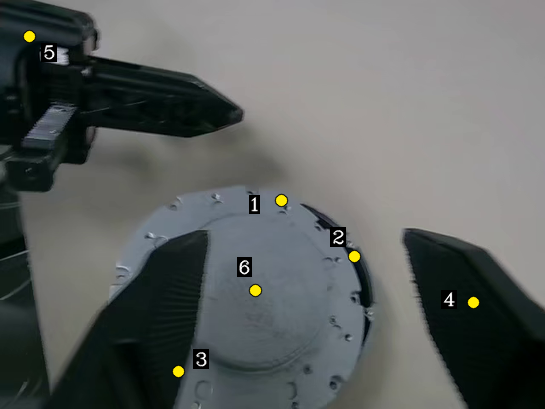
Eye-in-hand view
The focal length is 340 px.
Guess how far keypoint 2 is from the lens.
14.9 cm
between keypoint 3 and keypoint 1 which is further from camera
Keypoint 1
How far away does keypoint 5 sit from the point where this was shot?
13.4 cm
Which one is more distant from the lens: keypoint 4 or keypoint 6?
Keypoint 6
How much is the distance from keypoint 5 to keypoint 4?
17.6 cm
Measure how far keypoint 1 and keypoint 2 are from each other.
4.2 cm
